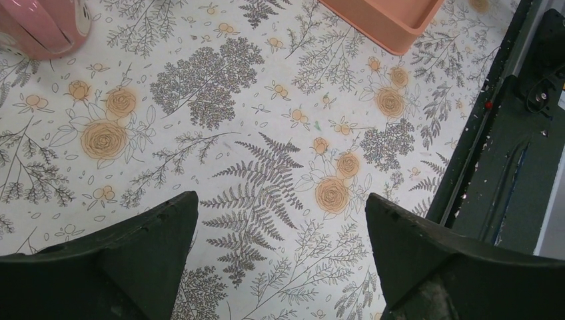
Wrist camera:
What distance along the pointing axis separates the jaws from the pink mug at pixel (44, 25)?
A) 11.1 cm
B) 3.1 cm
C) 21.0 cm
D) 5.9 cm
A
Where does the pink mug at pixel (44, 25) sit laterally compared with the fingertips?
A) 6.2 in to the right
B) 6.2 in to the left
B
